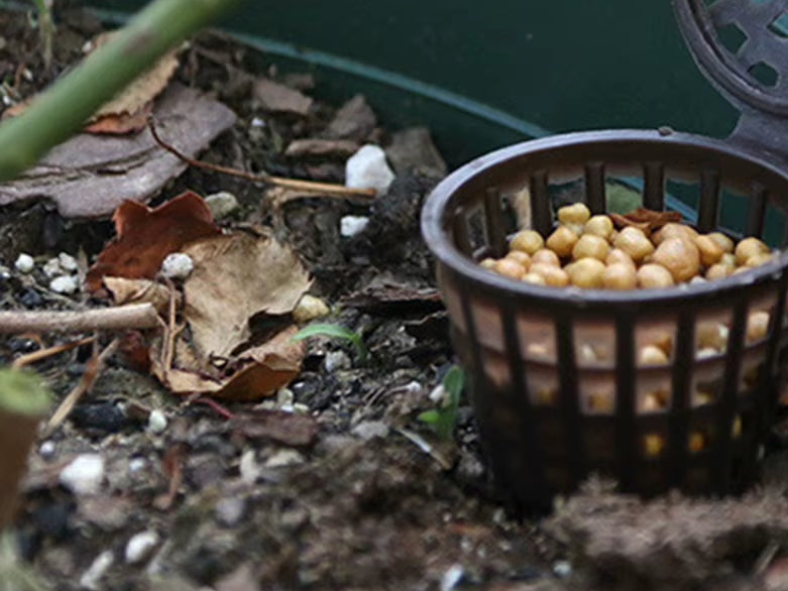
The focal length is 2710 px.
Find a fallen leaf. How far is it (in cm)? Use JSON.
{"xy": [242, 371], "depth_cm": 24.5}
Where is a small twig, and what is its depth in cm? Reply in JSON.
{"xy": [262, 178], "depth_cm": 28.1}
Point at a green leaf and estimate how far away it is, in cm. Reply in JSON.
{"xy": [335, 334], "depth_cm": 24.9}
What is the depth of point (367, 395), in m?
0.248
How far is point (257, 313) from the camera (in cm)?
25.8
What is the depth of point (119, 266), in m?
0.261
